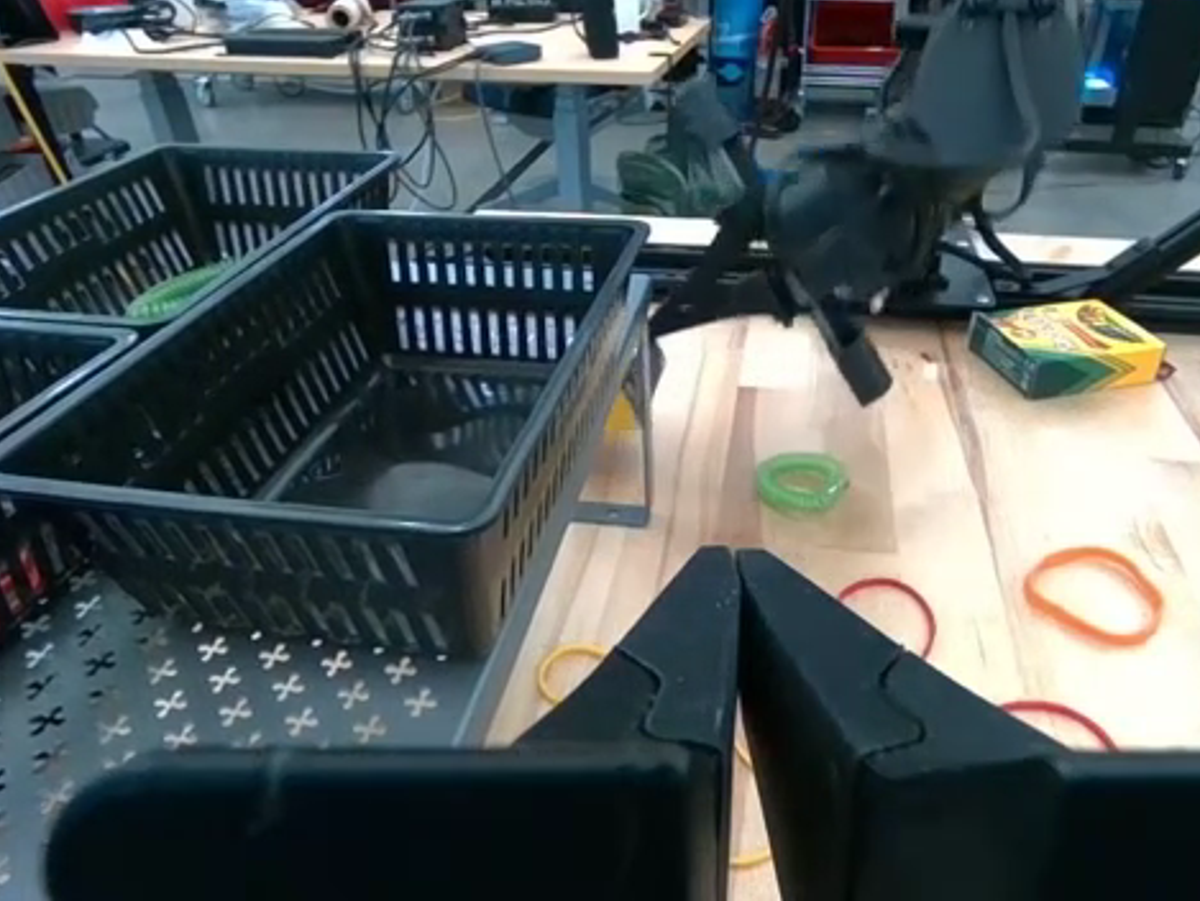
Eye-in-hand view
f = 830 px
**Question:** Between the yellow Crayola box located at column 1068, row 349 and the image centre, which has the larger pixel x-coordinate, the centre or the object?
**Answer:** the object

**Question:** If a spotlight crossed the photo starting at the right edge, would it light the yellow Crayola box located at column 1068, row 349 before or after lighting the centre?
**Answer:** before

